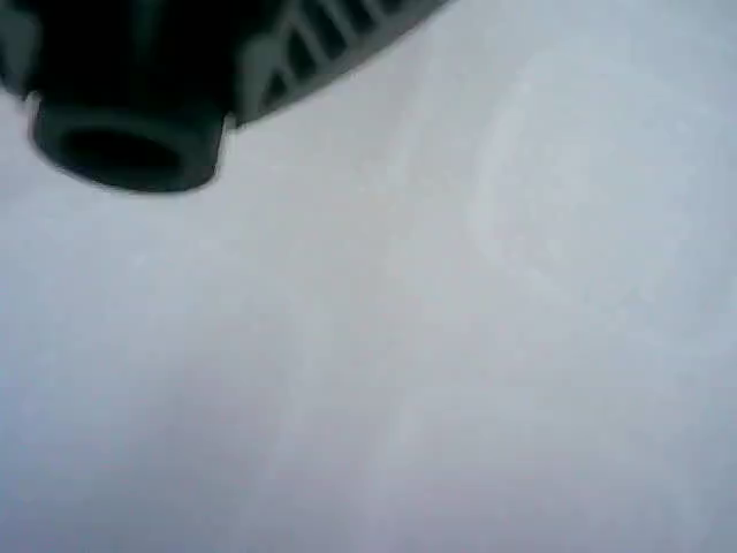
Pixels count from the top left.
(1) Not the pixel distance, the real one: how far is point <287, 118> from point <699, 61>? A rough figure will do. Write numbers in words.
Solution: Fourteen centimetres
(2) Estimate depth: point <390, 74>. A rough figure will do. Write numbers in words.
Solution: Eighteen centimetres
(3) Depth to point <291, 125>, please. A rough figure will do. Write numbers in words.
Solution: Nineteen centimetres
(4) Please tell me the depth of point <567, 100> as seen from the camera. A rough figure will do. Write numbers in words.
Solution: Eighteen centimetres
(5) Point <115, 505> or point <679, 93>, farther from camera?
Solution: Point <115, 505>
(6) Point <287, 118> — depth? A rough figure will do. Write numbers in words.
Solution: Eighteen centimetres
(7) Find the depth of point <699, 61>. A rough figure will do. Write numbers in words.
Solution: Seventeen centimetres
(8) Q: distance between point <679, 93> and point <291, 125>? A rough figure will do. Write numbers in words.
Solution: Thirteen centimetres
